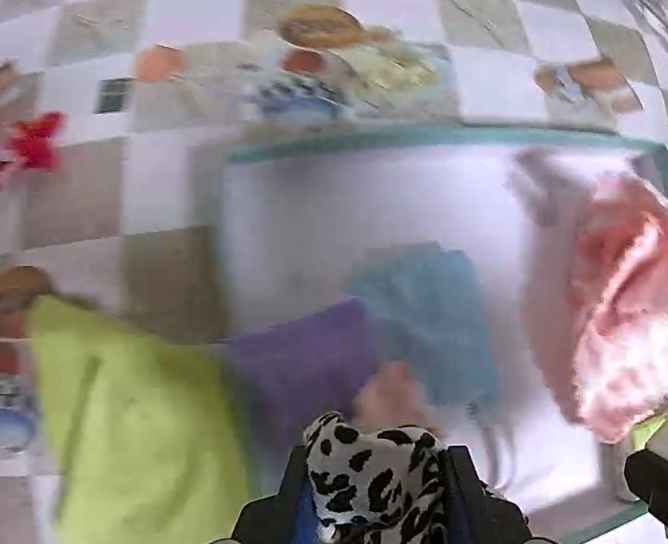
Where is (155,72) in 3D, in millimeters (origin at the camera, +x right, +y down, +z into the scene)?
(-111, -126, 271)

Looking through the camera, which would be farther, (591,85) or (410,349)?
(591,85)

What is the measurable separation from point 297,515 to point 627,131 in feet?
1.178

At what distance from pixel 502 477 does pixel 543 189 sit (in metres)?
0.176

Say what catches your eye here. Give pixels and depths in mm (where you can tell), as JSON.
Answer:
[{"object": "red hair tie", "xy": [32, 152]}, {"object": "green-rimmed white tray", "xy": [417, 139], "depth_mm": 254}, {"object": "black-and-white spotted cloth", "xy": [377, 530], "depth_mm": 97}, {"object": "lime cloth", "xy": [122, 417], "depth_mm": 217}]

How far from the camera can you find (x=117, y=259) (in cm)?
24.4

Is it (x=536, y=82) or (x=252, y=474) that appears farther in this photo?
(x=536, y=82)

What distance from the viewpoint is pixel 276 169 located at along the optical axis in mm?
260

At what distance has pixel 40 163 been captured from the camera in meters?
0.240

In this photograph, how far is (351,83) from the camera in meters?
0.284

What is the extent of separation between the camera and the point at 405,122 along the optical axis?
0.283 metres

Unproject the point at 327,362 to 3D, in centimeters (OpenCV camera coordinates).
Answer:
(-0.3, 3.9, 20.9)

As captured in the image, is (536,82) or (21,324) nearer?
(21,324)

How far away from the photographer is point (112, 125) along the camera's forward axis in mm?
260

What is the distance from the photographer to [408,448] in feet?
0.346

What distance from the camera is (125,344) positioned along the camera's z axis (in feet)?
0.716

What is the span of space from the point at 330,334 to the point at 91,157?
175 mm

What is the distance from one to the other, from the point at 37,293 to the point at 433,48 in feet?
0.933
